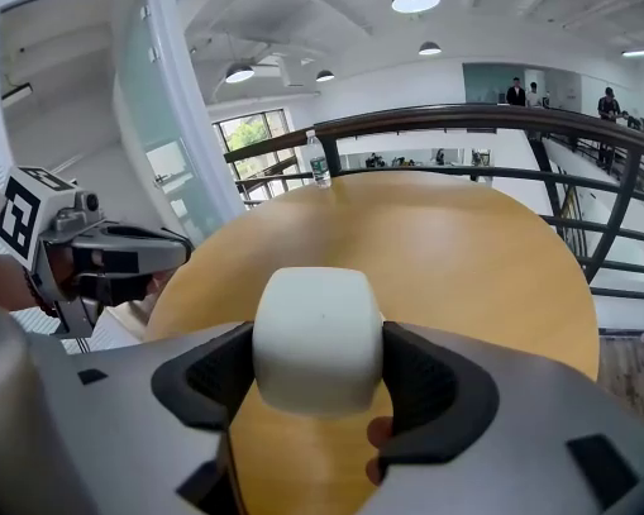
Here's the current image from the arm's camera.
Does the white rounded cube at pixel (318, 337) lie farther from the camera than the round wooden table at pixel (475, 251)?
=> no
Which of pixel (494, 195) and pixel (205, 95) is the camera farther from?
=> pixel (205, 95)
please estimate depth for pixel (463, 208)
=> roughly 409 millimeters
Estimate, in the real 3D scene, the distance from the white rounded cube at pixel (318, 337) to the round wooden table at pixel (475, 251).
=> roughly 374 millimeters
